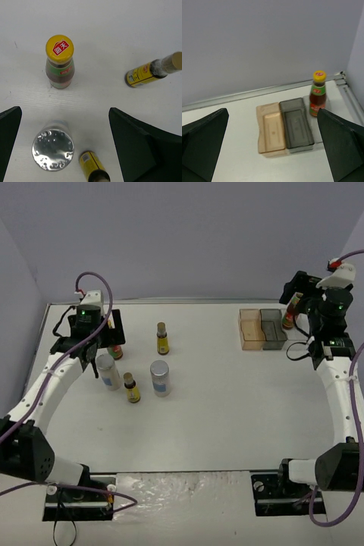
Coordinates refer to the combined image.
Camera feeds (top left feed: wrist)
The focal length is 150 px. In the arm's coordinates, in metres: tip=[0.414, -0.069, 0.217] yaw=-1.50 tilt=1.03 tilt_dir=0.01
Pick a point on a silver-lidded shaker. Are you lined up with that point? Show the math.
Silver-lidded shaker: pixel (53, 150)
Spot straight below the gripper: (59, 112)
Gap right in the image ≈ -0.012 m
Gap up in the image ≈ -0.050 m
Image right, in the arm's axes = (cos(yaw), sin(yaw)) = (cos(-1.50), sin(-1.50)) = (0.071, -0.997)
Image up, in the arm's axes = (-sin(yaw), cos(yaw)) = (0.997, 0.071)
Move = gap right × image right + gap up × image up = -0.012 × (0.071, -0.997) + (-0.050) × (0.997, 0.071) = (-0.051, 0.008) m
Target = tip + move = (0.414, -0.069) + (-0.051, 0.008) = (0.363, -0.061) m
Length of the move = √((-0.051)² + 0.008²) = 0.052 m
Lined up (within 0.02 m)? 0.052 ≥ 0.02, so no
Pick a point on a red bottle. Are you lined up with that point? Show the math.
Red bottle: pixel (60, 72)
Spot straight below the gripper: (59, 112)
Gap right in the image ≈ -0.004 m
Gap up in the image ≈ 0.056 m
Image right, in the arm's axes = (cos(yaw), sin(yaw)) = (cos(-1.50), sin(-1.50)) = (0.071, -0.997)
Image up, in the arm's axes = (-sin(yaw), cos(yaw)) = (0.997, 0.071)
Move = gap right × image right + gap up × image up = -0.004 × (0.071, -0.997) + 0.056 × (0.997, 0.071) = (0.056, 0.008) m
Target = tip + move = (0.414, -0.069) + (0.056, 0.008) = (0.470, -0.061) m
Length of the move = √(0.056² + 0.008²) = 0.057 m
Lined up (within 0.02 m)? 0.057 ≥ 0.02, so no
